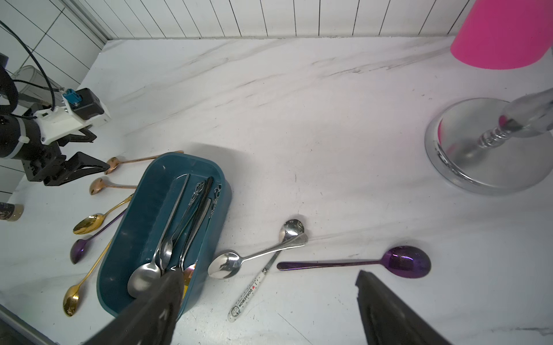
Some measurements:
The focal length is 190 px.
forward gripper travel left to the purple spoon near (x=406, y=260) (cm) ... 12.2
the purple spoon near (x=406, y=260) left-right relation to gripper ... right
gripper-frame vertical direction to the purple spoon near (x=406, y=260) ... down
